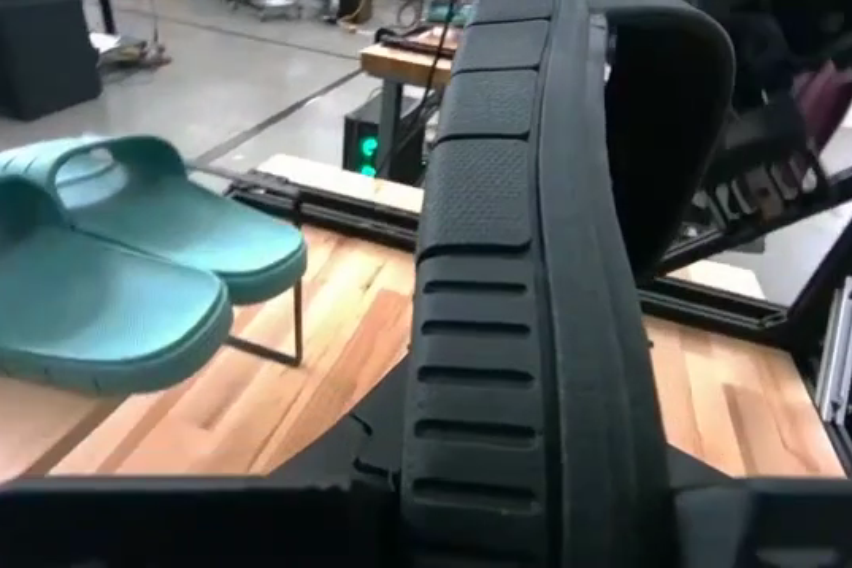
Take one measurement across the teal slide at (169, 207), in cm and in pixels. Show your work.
True size: about 18.9 cm
Edge pixels: (36, 144), (304, 271)
Size in pixels = sqrt((304 - 36)^2 + (271 - 144)^2) = 297 px
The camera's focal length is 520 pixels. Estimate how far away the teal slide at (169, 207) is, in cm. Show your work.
Distance from the camera = focal length * true size / size in pixels = 520 * 18.9 / 297 = 33.1 cm
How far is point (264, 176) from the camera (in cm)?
76.7
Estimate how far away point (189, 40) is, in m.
4.466
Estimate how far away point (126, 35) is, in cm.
394.0
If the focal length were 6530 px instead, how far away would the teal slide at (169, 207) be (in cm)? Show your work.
Distance from the camera = focal length * true size / size in pixels = 6530 * 18.9 / 297 = 415.5 cm
